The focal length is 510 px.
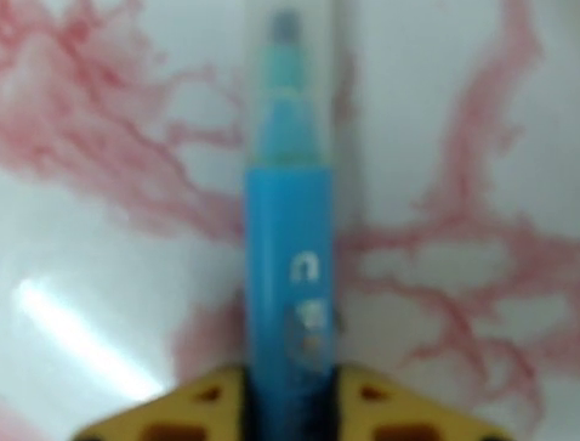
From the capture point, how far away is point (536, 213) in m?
0.093

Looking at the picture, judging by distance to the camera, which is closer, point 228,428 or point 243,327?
point 228,428

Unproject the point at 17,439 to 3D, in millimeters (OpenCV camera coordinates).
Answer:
(-69, 59, 106)

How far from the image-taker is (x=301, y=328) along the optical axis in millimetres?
83

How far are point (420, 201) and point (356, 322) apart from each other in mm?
27

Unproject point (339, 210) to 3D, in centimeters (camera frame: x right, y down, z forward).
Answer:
(0.9, -0.2, 9.4)

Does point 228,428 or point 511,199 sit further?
point 511,199

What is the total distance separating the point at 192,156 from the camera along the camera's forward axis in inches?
3.67

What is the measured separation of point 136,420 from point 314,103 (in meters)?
0.062

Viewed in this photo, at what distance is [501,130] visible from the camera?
91 millimetres

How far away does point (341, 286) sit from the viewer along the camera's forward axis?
9.6cm

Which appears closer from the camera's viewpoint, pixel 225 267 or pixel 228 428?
pixel 228 428

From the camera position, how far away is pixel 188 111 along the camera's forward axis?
0.092 m

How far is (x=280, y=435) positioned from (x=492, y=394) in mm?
48

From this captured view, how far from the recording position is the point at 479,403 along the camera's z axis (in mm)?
100

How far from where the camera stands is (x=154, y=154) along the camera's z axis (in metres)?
0.093

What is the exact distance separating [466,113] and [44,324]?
0.098 metres
